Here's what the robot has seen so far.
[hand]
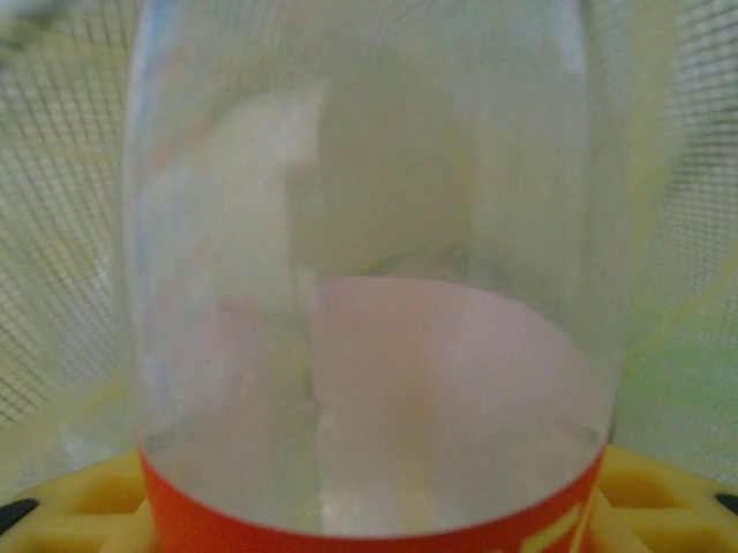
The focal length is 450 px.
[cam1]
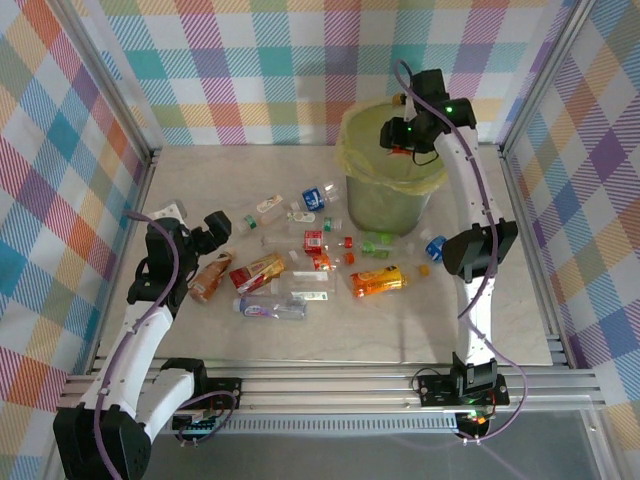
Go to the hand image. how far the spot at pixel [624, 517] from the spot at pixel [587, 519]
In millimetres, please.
approx. 5 mm
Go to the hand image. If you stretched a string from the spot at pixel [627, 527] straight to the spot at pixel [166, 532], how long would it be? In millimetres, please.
approx. 57 mm
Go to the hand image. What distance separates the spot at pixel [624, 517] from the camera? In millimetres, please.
approx. 57 mm
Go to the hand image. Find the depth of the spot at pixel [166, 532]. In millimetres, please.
approx. 57 mm
